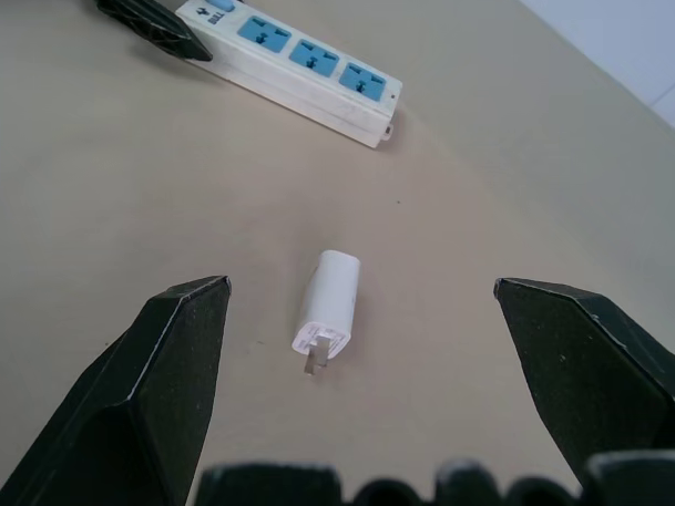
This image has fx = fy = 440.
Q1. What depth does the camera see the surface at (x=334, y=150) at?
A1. 13.4 inches

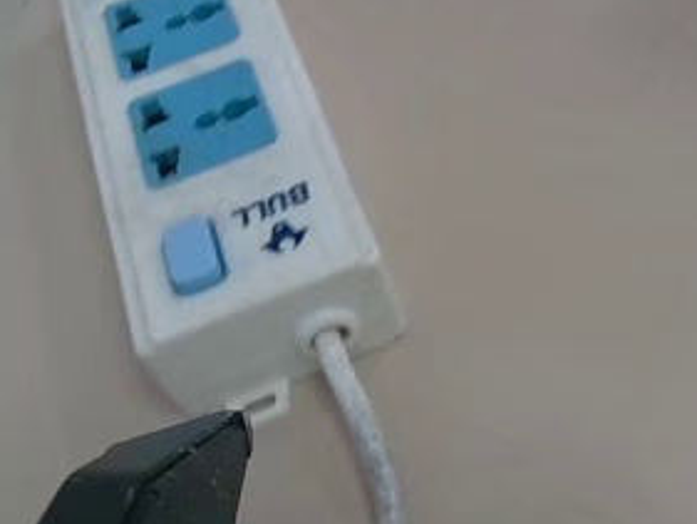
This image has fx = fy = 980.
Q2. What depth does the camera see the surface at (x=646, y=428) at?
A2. 8.2 inches

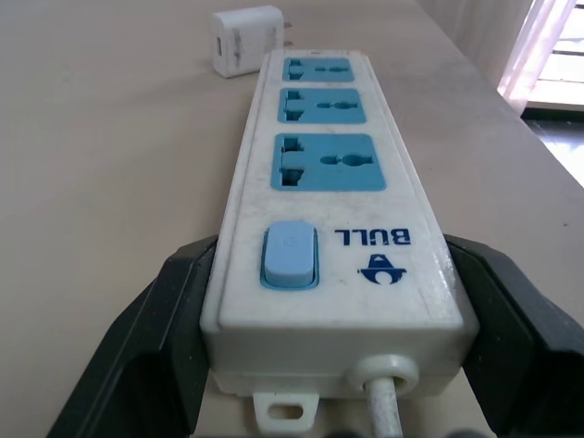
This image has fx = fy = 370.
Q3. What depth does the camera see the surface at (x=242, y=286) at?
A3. 3.1 inches

